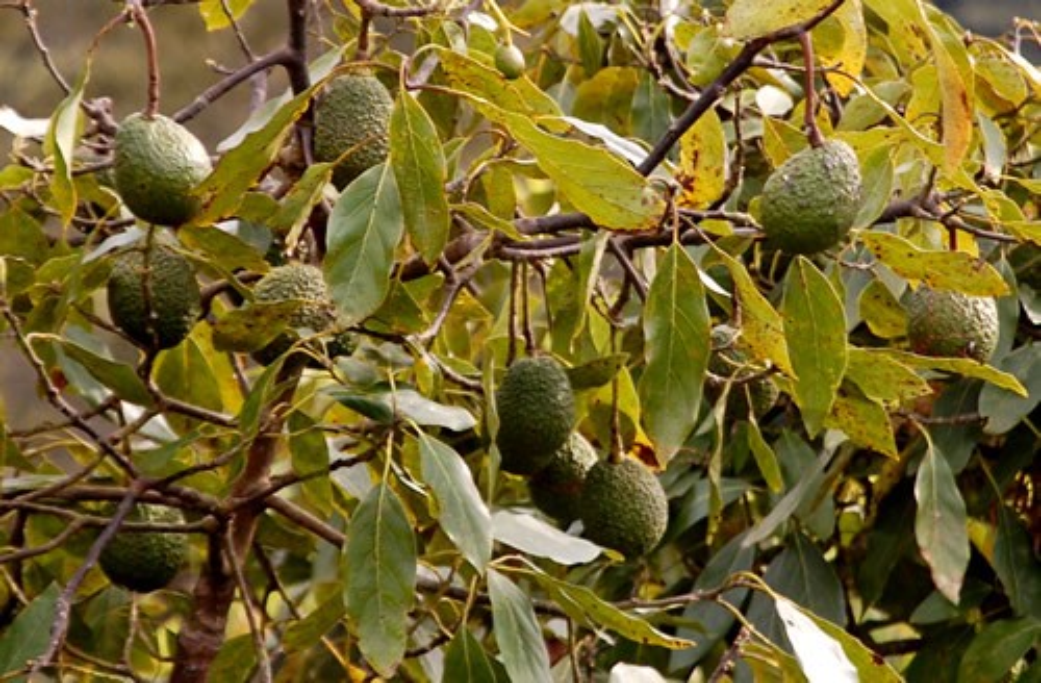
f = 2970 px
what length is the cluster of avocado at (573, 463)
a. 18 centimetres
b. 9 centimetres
a. 18 centimetres
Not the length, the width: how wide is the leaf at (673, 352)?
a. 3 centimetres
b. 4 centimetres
b. 4 centimetres
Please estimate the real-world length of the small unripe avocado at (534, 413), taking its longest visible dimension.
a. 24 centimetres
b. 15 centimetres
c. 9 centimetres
c. 9 centimetres
